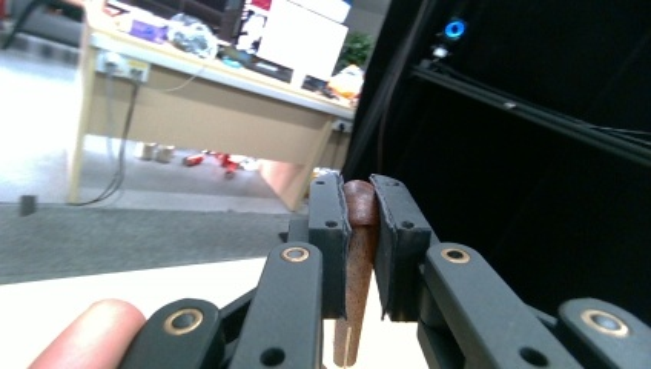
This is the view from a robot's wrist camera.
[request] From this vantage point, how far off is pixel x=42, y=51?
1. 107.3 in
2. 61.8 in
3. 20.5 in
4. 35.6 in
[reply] 1
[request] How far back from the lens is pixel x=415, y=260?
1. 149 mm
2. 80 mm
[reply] 2
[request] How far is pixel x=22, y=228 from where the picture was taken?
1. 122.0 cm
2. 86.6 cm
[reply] 1
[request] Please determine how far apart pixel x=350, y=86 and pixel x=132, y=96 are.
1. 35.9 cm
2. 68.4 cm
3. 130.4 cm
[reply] 3
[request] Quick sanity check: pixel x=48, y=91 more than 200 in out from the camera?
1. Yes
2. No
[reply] 2
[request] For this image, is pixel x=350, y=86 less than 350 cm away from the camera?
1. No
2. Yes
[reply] 2
